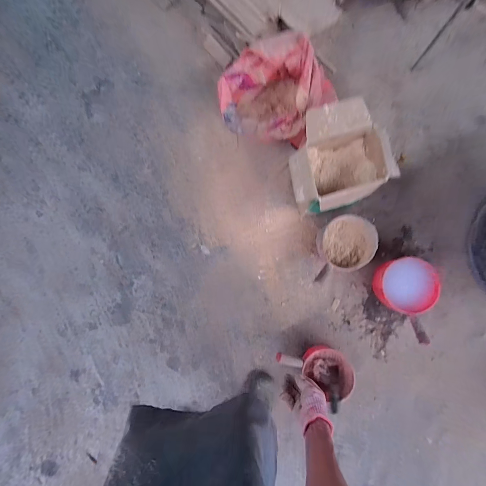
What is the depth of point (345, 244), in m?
0.949
